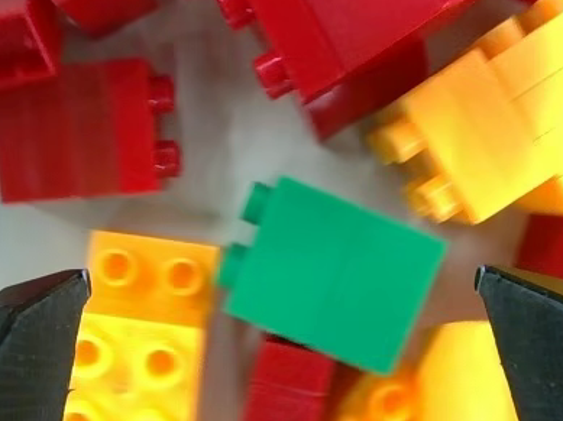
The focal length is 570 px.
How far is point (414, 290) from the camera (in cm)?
11.7
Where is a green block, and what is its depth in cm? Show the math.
Position in the image: (335, 275)
Endpoints: (253, 243), (419, 311)
Apparent size = √((419 - 253)² + (311 - 243)²) = 179 px
Actual size ≈ 3.7 cm
Distance = focal length · actual size / apparent size = 570 · 3.7 / 179 = 11.8 cm
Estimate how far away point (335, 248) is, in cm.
11.6
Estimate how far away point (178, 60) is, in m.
0.13
